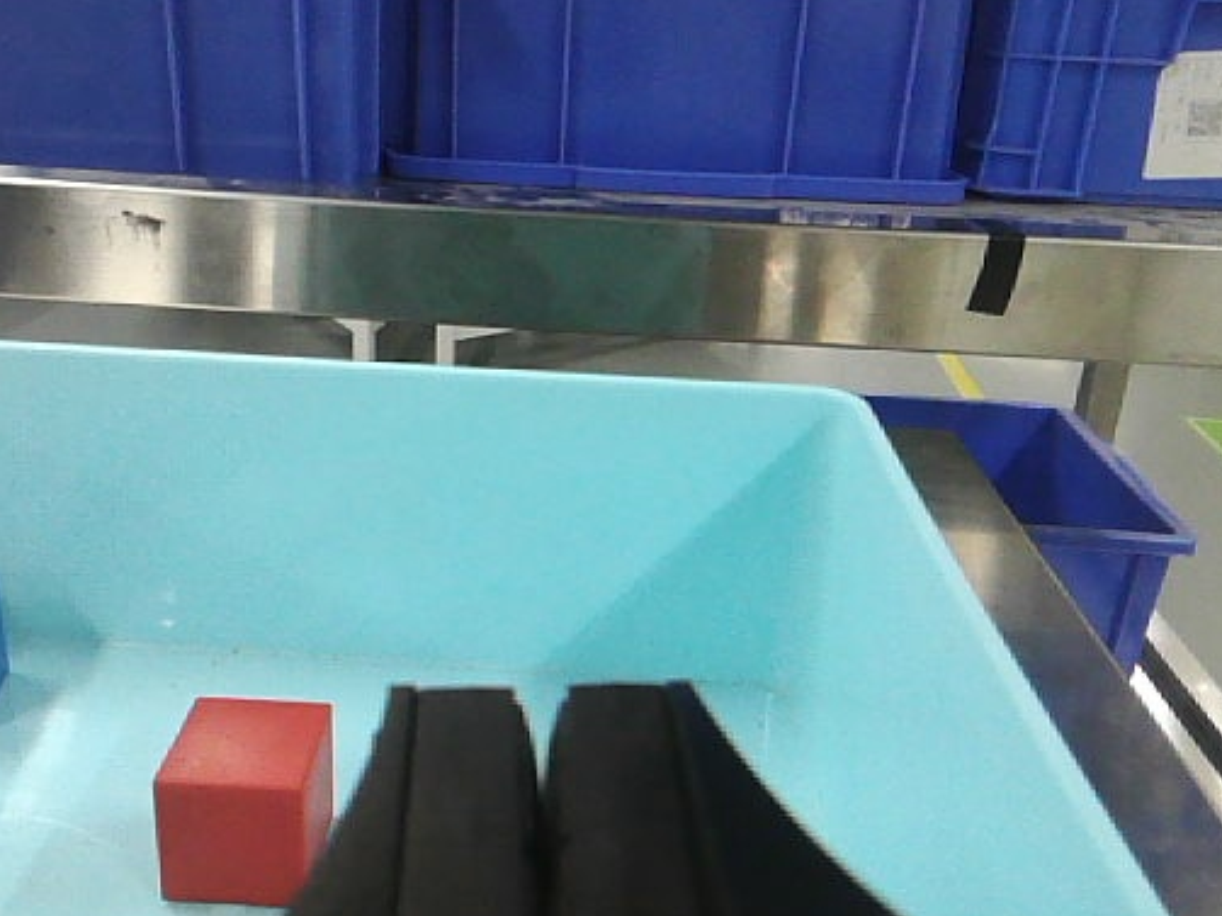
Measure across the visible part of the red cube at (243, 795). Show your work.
True span ≈ 4.8 cm
Edge pixels: (238, 906), (249, 697)
Span in pixels = √((249 - 238)² + (906 - 697)²) = 209 px
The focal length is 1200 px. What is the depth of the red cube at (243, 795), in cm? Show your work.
Depth = focal length · true span / span in pixels = 1200 · 4.8 / 209 = 27.6 cm
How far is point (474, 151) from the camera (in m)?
0.74
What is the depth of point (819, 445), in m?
0.36
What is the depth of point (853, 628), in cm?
31.6
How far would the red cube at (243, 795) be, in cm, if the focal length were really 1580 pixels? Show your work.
Depth = focal length · true span / span in pixels = 1580 · 4.8 / 209 = 36.3 cm
